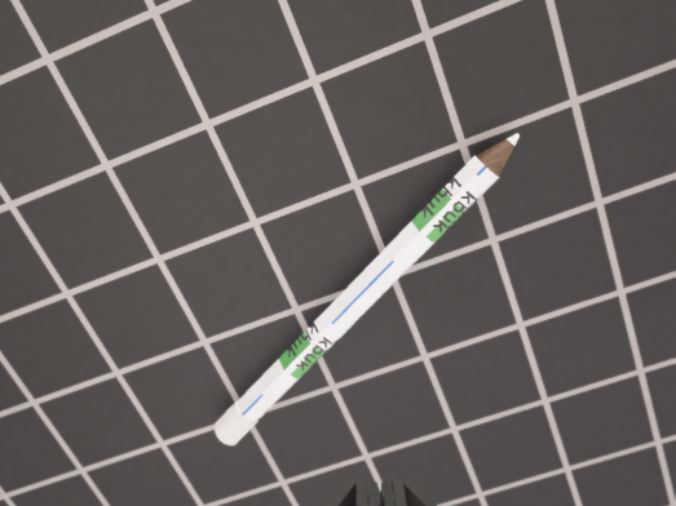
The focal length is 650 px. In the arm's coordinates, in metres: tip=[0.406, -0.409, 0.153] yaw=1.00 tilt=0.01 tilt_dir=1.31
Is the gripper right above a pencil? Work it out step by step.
Pencil: at (366, 289)
Spot straight below the gripper: (351, 266)
Offset right in the image ≈ 0.004 m
Offset up in the image ≈ -0.003 m
Image right, in the arm's axes = (cos(yaw), sin(yaw)) = (cos(1.00), sin(1.00)) = (0.540, 0.841)
Image up, in the arm's axes = (-sin(yaw), cos(yaw)) = (-0.841, 0.540)
Move = offset right · image right + offset up · image up = 0.004 · (0.540, 0.841) + (-0.003) · (-0.841, 0.540) = (0.005, 0.002) m
Target = tip + move = (0.406, -0.409) + (0.005, 0.002) = (0.411, -0.407) m
Distance to move = √(0.005² + 0.002²) = 0.005 m
Lined up (within 0.02 m)? 0.005 < 0.02, so yes
